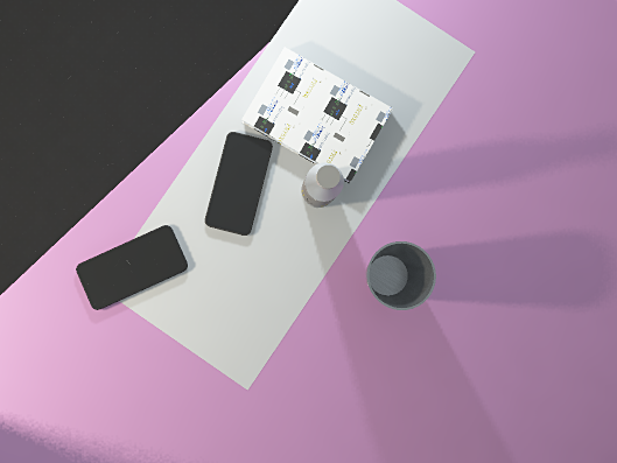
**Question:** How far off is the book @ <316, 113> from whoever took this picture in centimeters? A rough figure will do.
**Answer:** 108

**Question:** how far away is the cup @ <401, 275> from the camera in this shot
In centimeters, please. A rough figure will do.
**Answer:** 110

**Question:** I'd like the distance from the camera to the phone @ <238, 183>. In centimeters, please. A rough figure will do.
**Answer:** 108

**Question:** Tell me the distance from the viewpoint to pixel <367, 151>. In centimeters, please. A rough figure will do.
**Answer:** 108

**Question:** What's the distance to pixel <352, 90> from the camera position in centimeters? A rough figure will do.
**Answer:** 109

